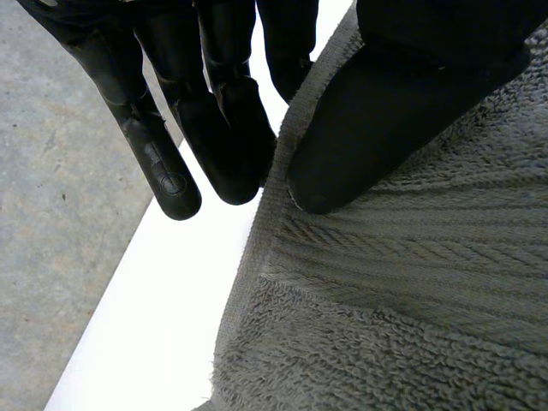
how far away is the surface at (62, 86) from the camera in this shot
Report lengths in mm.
About 422 mm.
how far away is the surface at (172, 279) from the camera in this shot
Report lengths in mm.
About 333 mm.
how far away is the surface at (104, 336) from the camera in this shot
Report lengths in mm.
About 389 mm.
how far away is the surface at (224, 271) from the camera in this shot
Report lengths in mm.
About 277 mm.
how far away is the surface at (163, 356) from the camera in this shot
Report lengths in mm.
About 285 mm.
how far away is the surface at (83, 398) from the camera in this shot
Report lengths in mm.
About 355 mm.
